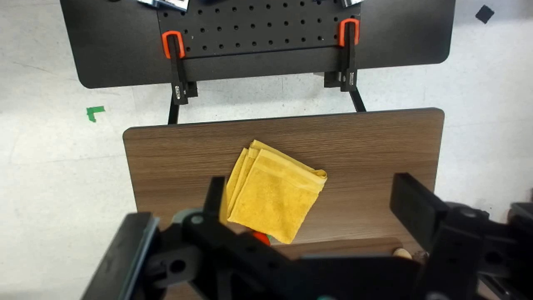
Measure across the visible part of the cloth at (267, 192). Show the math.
Real span ~ 17.8 cm
Edge pixels: (230, 175), (309, 211)
Span in pixels = sqrt((309 - 230)**2 + (211 - 175)**2) = 87 px
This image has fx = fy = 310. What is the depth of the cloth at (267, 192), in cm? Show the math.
Distance from the camera = focal length * real span / span in pixels = 310 * 17.8 / 87 = 63.4 cm
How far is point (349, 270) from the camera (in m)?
0.087
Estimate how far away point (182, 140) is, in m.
0.584
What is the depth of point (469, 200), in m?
1.470
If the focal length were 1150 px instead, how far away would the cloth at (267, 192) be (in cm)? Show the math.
Distance from the camera = focal length * real span / span in pixels = 1150 * 17.8 / 87 = 235.3 cm
